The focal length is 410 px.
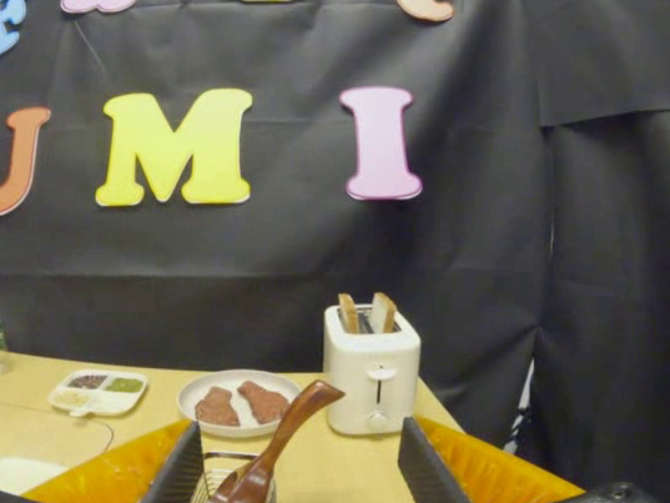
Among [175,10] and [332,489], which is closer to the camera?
[332,489]

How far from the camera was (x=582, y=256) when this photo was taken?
0.809 m

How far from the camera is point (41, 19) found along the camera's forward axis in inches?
26.54

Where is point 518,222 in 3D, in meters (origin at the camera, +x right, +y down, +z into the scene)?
(0.457, -0.084, 0.921)

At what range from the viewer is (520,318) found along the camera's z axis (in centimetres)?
93.9

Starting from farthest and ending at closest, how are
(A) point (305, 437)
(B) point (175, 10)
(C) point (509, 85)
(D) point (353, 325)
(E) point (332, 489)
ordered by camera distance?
(C) point (509, 85)
(B) point (175, 10)
(D) point (353, 325)
(A) point (305, 437)
(E) point (332, 489)

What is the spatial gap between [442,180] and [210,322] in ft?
2.112

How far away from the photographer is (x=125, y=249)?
79.7 centimetres

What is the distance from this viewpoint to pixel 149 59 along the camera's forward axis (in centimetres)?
78.5

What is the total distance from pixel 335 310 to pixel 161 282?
1.323 ft

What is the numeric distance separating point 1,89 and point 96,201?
476mm

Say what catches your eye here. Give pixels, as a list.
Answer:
- wooden spoon (276,447)

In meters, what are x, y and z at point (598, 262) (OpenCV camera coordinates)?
(0.595, 0.020, 0.760)

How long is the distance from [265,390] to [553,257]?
0.758m

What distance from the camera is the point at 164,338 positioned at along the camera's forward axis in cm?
81.9

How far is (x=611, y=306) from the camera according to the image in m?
0.714

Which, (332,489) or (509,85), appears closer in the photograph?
(332,489)

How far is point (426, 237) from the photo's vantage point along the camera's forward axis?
90.0 cm
